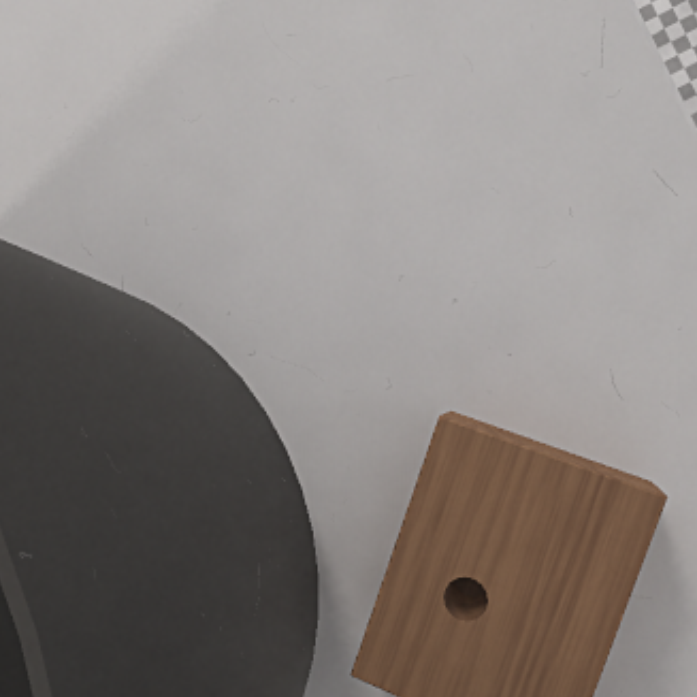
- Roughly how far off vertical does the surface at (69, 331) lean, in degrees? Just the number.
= 5
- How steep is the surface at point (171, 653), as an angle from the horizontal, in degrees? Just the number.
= 86
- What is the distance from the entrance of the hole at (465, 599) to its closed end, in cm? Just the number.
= 2.2
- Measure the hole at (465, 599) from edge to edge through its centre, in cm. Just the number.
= 1.1
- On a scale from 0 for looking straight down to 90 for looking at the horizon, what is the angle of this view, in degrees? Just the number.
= 15
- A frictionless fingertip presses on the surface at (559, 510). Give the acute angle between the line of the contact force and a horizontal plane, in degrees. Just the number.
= 90
